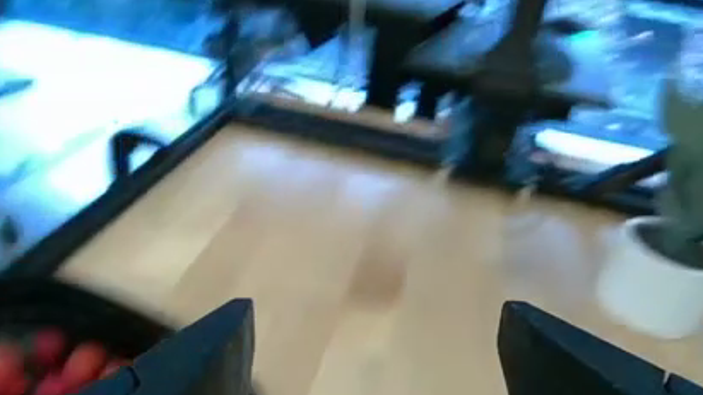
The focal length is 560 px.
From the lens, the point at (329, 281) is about 508 mm away.
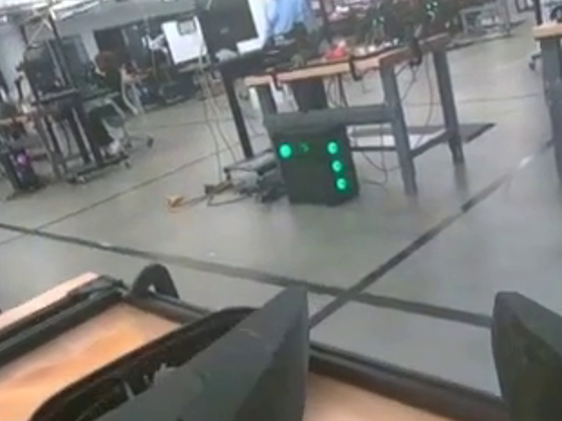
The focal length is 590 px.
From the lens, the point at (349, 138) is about 3796 mm away.
